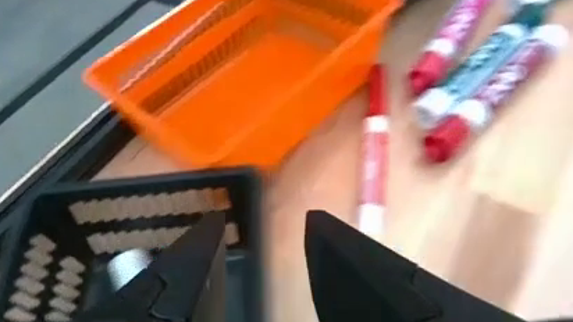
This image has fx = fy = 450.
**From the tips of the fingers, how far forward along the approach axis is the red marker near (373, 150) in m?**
About 0.135 m.

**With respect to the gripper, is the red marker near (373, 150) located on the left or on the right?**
Right.

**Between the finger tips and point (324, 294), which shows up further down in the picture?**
Point (324, 294).

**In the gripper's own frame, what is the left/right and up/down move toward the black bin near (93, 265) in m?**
0.079 m left / 0.076 m down.

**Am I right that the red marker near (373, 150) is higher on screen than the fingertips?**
Yes.

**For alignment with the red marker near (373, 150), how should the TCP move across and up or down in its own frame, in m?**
0.068 m right / 0.026 m down.

